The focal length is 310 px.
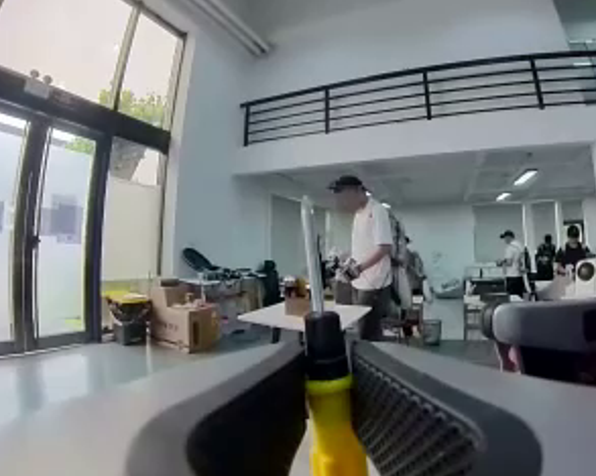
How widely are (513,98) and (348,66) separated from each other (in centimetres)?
245.5

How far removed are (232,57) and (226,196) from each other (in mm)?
2473

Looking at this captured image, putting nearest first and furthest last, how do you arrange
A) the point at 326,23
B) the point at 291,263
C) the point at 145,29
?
the point at 145,29, the point at 326,23, the point at 291,263

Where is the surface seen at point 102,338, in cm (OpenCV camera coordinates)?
(-228.1, 122.9, 329.4)

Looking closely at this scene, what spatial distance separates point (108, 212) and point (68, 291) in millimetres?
1023

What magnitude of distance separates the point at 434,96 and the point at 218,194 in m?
3.491

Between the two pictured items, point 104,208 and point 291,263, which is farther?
point 291,263

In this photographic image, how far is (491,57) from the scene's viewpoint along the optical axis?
3214 millimetres

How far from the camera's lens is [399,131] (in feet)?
11.920

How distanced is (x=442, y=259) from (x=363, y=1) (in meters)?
5.896

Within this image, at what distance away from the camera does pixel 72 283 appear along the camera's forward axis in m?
3.032

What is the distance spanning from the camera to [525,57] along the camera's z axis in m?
2.943

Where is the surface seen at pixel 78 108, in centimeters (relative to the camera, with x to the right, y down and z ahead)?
(-248.4, -134.8, 284.5)

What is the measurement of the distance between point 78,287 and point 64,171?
50.25 inches

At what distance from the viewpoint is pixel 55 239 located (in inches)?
112.33

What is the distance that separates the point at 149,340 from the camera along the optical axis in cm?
355.4

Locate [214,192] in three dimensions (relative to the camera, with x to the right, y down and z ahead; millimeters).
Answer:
(-1287, -683, 4601)

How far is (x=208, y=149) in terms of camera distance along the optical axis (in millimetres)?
4424

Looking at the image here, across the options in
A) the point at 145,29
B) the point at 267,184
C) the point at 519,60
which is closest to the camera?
the point at 519,60

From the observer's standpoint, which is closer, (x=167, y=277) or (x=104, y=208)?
(x=104, y=208)

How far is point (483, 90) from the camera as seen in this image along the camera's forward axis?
130.20 inches

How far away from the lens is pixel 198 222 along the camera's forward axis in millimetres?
4338

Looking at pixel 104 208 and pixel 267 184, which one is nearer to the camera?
pixel 104 208
